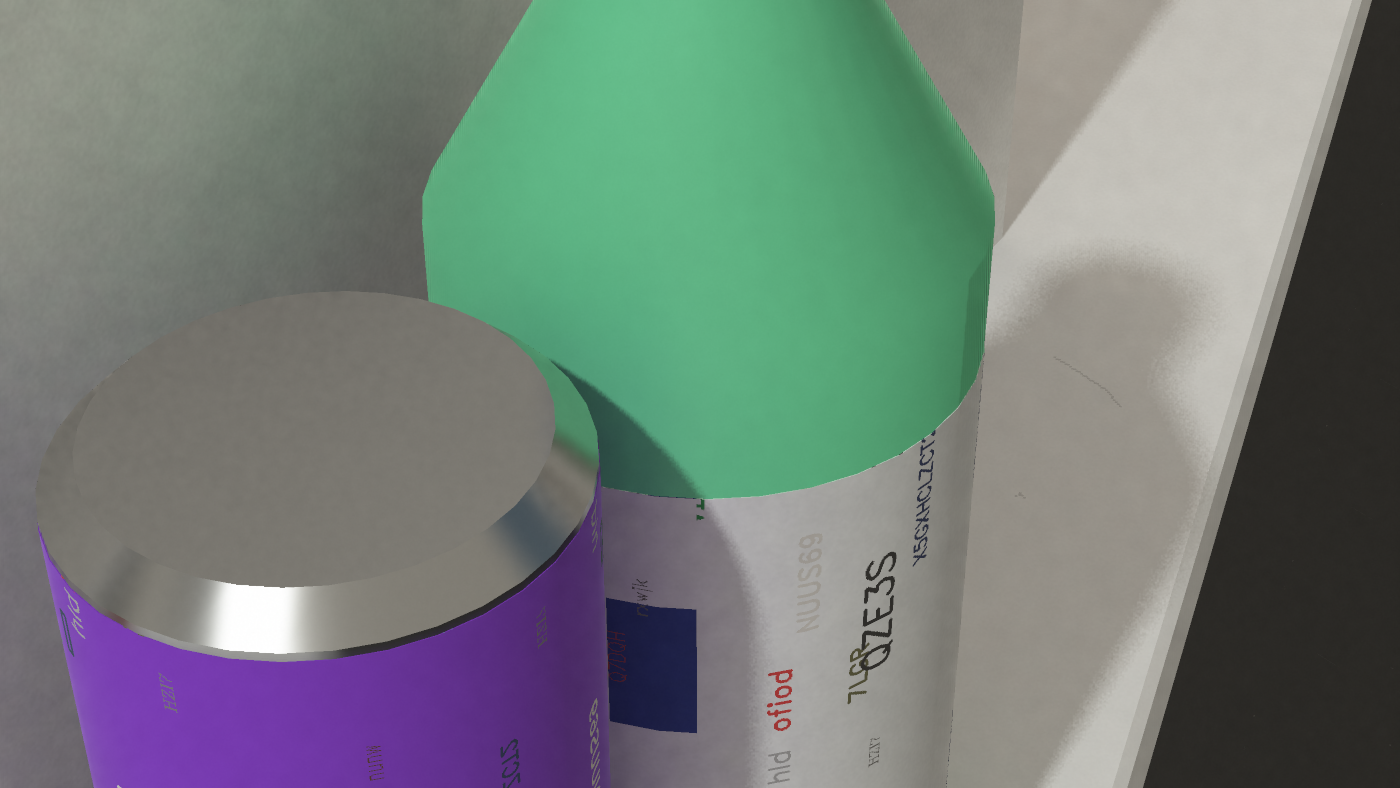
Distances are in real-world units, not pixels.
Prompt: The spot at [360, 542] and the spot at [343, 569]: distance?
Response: 0.4 centimeters

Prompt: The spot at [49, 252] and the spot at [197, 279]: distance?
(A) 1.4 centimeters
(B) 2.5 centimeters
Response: B

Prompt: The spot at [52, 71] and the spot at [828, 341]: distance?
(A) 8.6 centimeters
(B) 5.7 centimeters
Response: A

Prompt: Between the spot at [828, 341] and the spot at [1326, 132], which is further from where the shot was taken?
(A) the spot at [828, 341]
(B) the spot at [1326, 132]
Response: B

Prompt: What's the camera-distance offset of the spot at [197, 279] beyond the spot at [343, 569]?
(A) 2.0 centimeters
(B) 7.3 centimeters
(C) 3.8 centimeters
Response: B

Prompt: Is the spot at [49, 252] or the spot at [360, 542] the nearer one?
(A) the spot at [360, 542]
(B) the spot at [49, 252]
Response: A

